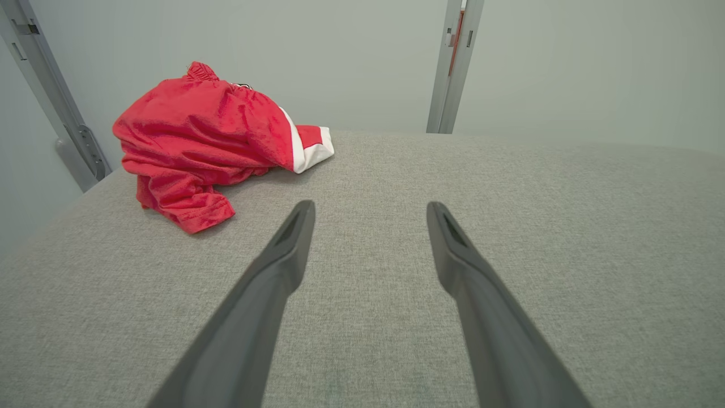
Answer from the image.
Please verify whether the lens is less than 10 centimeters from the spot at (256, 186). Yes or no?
No
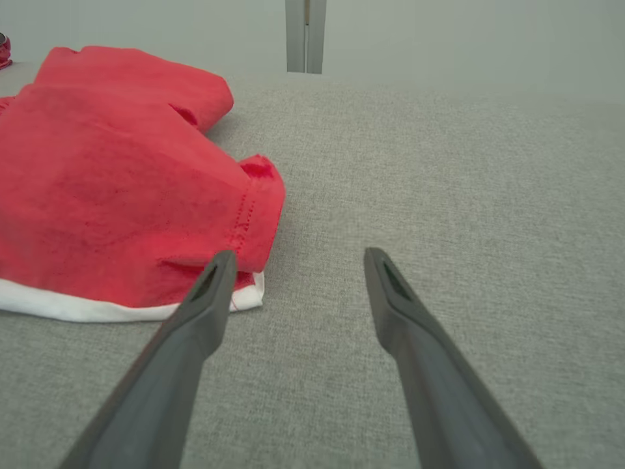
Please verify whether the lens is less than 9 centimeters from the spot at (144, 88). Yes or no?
No
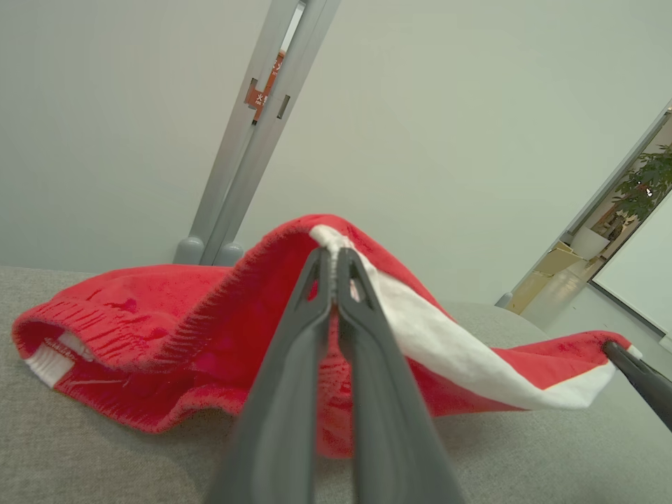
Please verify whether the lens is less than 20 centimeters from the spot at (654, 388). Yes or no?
No
